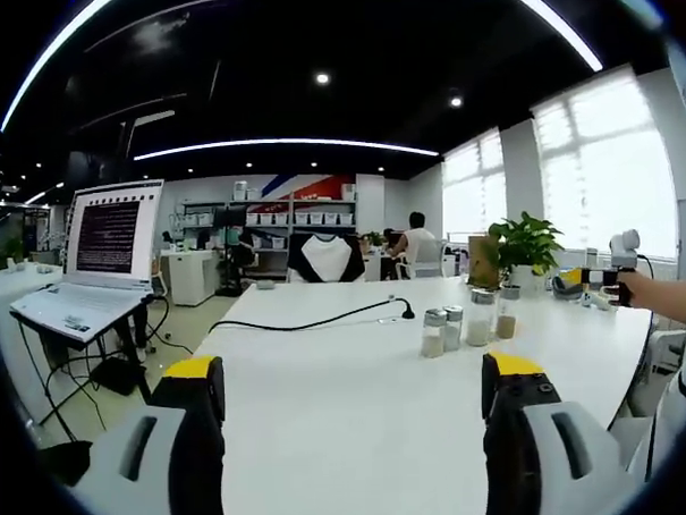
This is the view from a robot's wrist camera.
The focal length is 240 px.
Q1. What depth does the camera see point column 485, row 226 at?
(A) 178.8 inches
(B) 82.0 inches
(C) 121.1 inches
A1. (C) 121.1 inches

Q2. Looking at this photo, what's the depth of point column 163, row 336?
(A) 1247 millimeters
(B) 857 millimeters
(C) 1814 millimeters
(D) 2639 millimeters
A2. (C) 1814 millimeters

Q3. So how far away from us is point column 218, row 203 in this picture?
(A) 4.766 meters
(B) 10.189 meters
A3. (A) 4.766 meters

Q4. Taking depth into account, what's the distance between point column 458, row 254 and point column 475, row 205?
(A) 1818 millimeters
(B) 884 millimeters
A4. (B) 884 millimeters

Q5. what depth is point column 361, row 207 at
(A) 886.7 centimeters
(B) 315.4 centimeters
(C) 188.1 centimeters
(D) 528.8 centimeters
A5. (D) 528.8 centimeters

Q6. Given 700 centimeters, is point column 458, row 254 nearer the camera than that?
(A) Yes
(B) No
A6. (A) Yes

